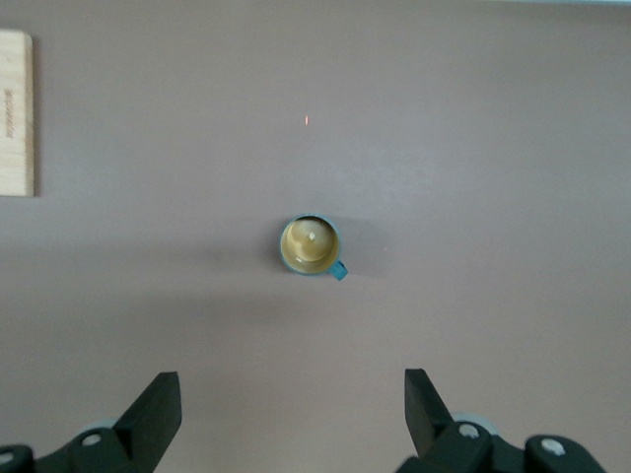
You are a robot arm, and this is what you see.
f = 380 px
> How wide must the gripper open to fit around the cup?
around 9.1 cm
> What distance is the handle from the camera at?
around 57.3 cm
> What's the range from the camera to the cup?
around 59.0 cm
